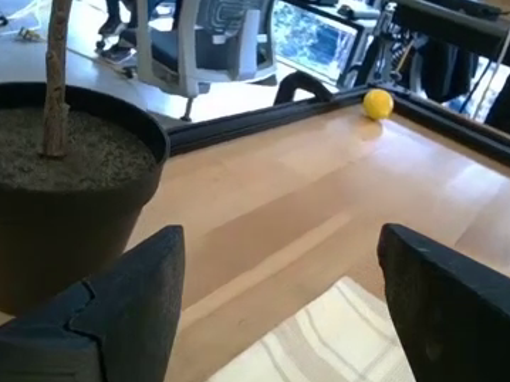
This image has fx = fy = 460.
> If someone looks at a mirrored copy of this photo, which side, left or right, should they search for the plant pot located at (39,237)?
right
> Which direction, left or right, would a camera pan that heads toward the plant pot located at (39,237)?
left
